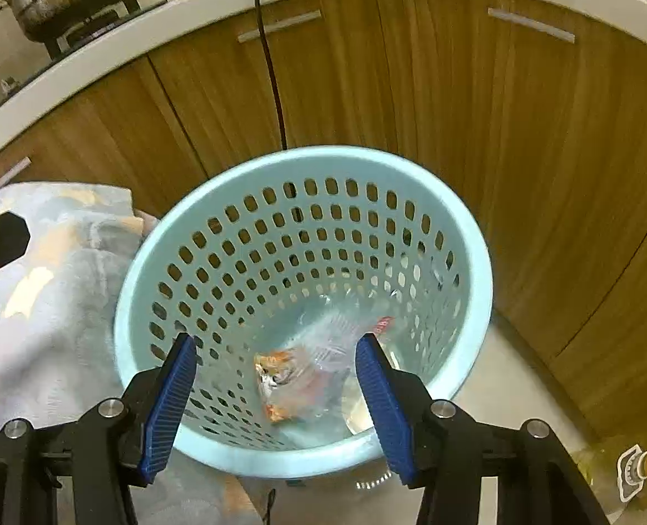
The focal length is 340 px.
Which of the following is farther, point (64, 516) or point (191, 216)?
point (191, 216)

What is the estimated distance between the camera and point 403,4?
0.482 m

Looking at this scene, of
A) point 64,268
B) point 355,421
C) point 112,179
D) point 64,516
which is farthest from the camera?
point 112,179

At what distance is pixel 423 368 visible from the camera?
0.298m

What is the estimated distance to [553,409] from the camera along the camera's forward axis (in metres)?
0.671

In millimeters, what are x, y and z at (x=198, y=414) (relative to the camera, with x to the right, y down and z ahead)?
(-84, 107, 211)

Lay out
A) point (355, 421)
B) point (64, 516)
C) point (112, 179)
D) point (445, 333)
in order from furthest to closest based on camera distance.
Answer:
point (112, 179)
point (355, 421)
point (445, 333)
point (64, 516)

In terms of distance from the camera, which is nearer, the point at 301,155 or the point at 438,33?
the point at 301,155

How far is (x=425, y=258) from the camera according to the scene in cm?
28.8

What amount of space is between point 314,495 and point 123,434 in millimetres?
757

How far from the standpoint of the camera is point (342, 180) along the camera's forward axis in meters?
0.309

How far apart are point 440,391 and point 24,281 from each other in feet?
0.945

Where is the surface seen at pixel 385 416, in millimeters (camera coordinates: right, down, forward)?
(18, 41, 85)

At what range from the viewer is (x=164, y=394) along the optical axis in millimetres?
78

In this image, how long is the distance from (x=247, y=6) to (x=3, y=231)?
462mm

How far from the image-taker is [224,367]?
33.3cm

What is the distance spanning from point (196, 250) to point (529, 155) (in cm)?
50.6

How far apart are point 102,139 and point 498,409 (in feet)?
3.230

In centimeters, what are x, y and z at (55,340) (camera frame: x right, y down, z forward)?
(-16.1, 4.9, 15.8)

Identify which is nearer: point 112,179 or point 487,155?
point 112,179

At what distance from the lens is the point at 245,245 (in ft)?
1.138

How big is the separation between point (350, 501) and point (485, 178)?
2.385 feet

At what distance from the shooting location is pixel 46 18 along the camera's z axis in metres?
0.352
